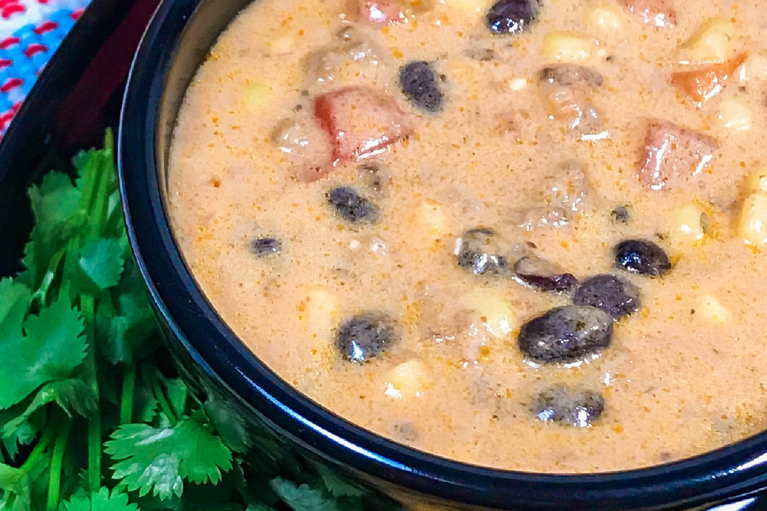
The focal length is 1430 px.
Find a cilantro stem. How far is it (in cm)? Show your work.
Location: (93, 381)
Endpoints: (89, 294), (96, 490)
Size in the image = √((96 − 89)² + (490 − 294)²) = 196 px
Actual size ≈ 2.9 cm
Distance = focal length × actual size ÷ size in the image = 1430 × 2.9 ÷ 196 = 21.2 cm
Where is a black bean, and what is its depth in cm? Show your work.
Location: (566, 334)
Endpoints: (519, 343), (612, 325)
Size in the image = √((612 − 519)² + (343 − 325)²) = 95 px
Actual size ≈ 1.3 cm
Distance = focal length × actual size ÷ size in the image = 1430 × 1.3 ÷ 95 = 19.6 cm
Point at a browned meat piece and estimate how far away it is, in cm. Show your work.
Location: (341, 56)
Endpoints: (306, 72), (374, 44)
Size in the image = √((374 − 306)² + (72 − 44)²) = 74 px
Actual size ≈ 1.2 cm
Distance = focal length × actual size ÷ size in the image = 1430 × 1.2 ÷ 74 = 23.2 cm
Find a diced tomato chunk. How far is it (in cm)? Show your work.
Location: (360, 122)
Endpoints: (314, 115), (410, 129)
Size in the image = √((410 − 314)² + (129 − 115)²) = 97 px
Actual size ≈ 1.5 cm
Distance = focal length × actual size ÷ size in the image = 1430 × 1.5 ÷ 97 = 22.1 cm
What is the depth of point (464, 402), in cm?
19.3
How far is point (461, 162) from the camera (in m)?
0.217
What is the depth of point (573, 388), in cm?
19.4
